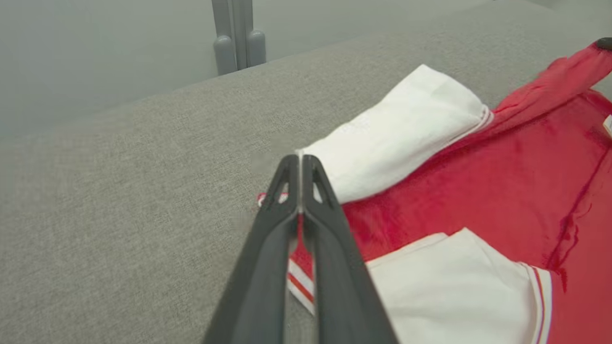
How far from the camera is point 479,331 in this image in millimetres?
187

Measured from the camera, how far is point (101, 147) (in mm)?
257

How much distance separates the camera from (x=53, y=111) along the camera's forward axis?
0.51 m

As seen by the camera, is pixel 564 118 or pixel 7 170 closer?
pixel 7 170

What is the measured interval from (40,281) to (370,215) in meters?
0.23

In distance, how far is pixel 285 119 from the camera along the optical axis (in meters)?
0.29

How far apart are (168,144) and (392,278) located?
0.21m

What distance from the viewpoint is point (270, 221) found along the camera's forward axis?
0.264ft

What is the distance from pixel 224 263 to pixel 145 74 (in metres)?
0.50

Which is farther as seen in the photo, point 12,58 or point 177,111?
point 12,58

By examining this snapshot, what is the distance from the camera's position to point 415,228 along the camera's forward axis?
226 millimetres

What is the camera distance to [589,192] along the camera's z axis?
0.837 ft

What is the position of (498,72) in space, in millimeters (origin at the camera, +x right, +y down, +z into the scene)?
(240, -124, 374)

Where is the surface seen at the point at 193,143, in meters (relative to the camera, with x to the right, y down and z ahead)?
(-0.101, -0.025, 0.264)

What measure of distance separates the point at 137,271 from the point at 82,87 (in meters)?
0.48

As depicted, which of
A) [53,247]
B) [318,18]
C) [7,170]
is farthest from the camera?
[318,18]

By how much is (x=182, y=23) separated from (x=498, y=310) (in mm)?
595

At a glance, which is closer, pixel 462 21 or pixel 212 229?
pixel 212 229

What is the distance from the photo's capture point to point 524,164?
0.27 meters

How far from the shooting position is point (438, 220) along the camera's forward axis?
0.23m

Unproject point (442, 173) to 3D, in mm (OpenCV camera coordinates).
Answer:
(115, 1, 261)

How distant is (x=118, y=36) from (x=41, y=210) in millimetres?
391

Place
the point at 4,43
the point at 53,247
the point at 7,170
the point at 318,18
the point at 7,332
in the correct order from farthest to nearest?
the point at 318,18
the point at 4,43
the point at 7,170
the point at 53,247
the point at 7,332
